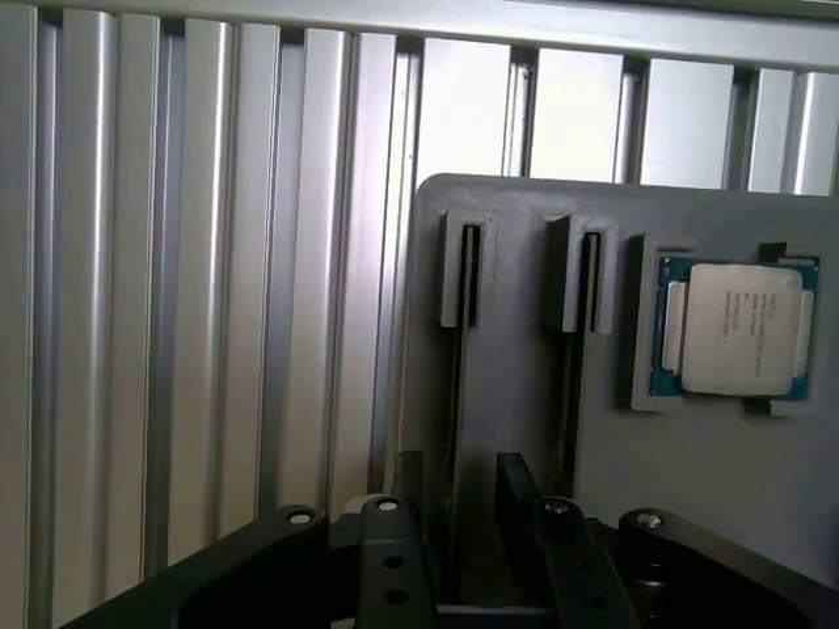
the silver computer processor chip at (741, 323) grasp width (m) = 0.038
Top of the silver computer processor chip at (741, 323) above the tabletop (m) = 0.022
